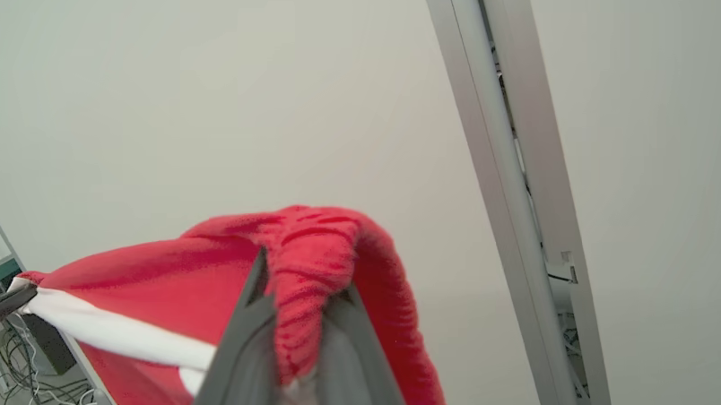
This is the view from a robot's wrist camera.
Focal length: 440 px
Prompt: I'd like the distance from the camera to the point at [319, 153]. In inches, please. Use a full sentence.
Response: Relative to the camera, the point at [319, 153] sits at a depth of 18.2 in.

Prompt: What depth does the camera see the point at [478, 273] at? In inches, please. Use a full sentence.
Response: The estimated depth of the point at [478, 273] from the camera is 18.2 in.

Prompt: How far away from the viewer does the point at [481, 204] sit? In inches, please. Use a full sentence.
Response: From where the picture was taken, the point at [481, 204] is about 17.1 in away.

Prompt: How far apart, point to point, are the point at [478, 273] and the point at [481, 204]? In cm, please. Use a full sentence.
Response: The distance of the point at [478, 273] from the point at [481, 204] is about 7.3 cm.

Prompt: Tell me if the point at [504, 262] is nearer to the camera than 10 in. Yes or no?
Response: No

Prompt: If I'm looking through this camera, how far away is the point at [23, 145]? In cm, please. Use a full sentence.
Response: Relative to the camera, the point at [23, 145] sits at a depth of 63.4 cm.

